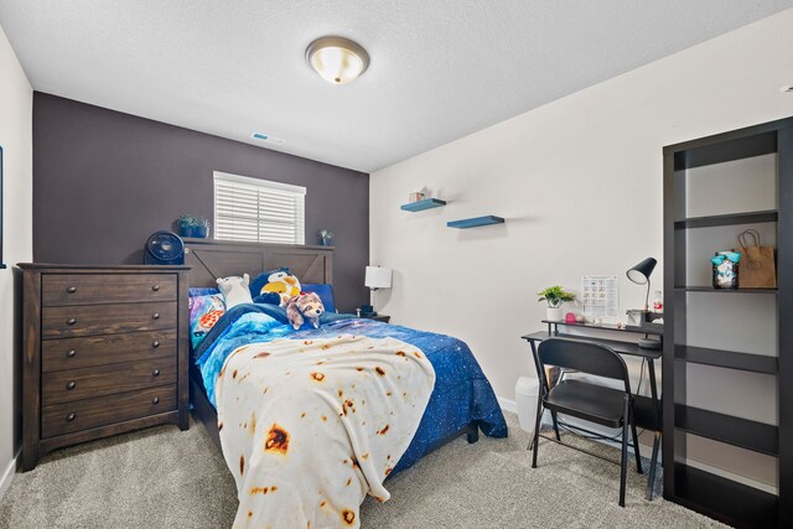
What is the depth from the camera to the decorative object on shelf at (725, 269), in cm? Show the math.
Edge pixels: (725, 250), (725, 288)
Real size across the view ~ 19.1 cm
Size in the image = 288 - 250 = 38 px
Focal length ~ 350 px
Distance = focal length * real size / size in the image = 350 * 19.1 / 38 = 175.9 cm
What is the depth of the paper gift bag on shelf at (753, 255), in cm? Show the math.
Edge pixels: (753, 229), (757, 289)
Real size across the view ~ 30.3 cm
Size in the image = sqrt((757 - 753)**2 + (289 - 229)**2) = 60 px
Distance = focal length * real size / size in the image = 350 * 30.3 / 60 = 176.8 cm
